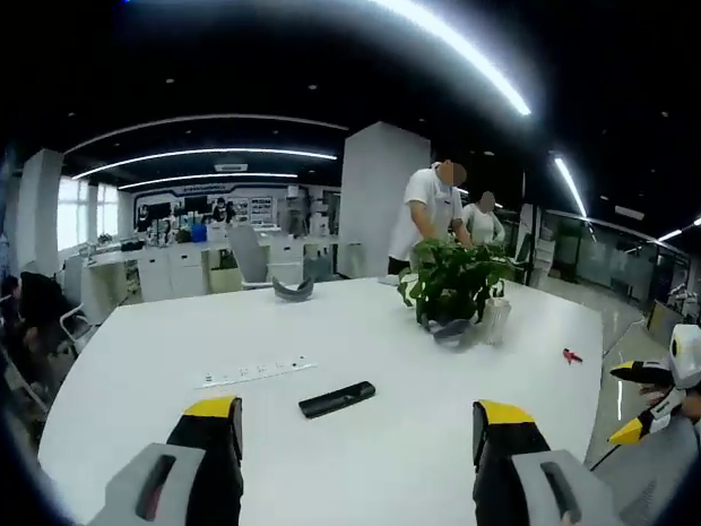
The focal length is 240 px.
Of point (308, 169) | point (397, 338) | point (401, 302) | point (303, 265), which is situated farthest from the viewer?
point (308, 169)

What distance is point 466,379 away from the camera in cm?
45.0

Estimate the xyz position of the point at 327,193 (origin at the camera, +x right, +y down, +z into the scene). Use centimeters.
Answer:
(-53.0, -156.7, 526.2)

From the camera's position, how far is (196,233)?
8.258ft

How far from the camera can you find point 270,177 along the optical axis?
4866 millimetres

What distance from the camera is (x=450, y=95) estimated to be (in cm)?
193.5

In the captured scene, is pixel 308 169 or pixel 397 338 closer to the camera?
pixel 397 338

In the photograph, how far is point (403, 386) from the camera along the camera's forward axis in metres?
0.441

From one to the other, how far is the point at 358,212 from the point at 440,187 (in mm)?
1775

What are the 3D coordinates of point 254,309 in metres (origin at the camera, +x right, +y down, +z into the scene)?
(-0.343, 0.160, 0.796)

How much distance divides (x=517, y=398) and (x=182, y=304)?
111.4 centimetres

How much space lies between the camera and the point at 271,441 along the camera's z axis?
0.280 meters

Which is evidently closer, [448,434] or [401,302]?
[448,434]

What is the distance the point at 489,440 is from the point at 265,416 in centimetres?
39.2

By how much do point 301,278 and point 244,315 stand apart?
1850 mm

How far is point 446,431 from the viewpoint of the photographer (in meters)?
0.307

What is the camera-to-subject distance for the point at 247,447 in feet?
0.848

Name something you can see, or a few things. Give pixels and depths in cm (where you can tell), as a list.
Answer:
- white power strip (257, 372): 45.5 cm
- slim black remote control (337, 398): 38.6 cm
- big white table (156, 376)
